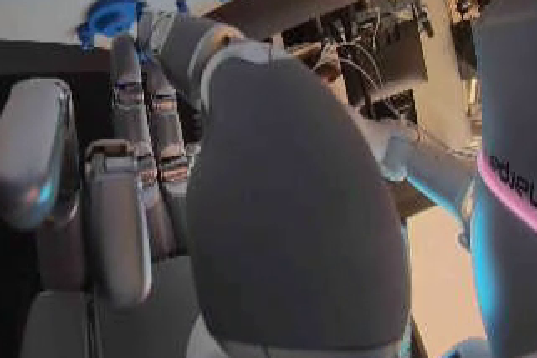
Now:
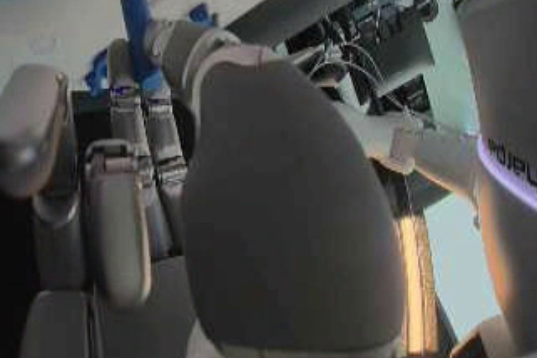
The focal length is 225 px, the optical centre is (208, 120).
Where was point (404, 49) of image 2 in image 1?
[399, 60]
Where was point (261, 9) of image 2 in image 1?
out of view
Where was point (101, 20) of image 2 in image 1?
out of view
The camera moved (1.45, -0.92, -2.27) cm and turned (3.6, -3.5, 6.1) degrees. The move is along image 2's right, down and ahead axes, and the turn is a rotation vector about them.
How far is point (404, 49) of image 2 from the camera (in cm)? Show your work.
Same point in image 1: (399, 60)
Lens distortion: too large to triangulate
Depth by eye ≈ 110.4 cm
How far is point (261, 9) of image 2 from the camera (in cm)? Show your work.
Same point in image 1: out of view, so can't triangulate
Depth by eye ≈ 35.1 cm
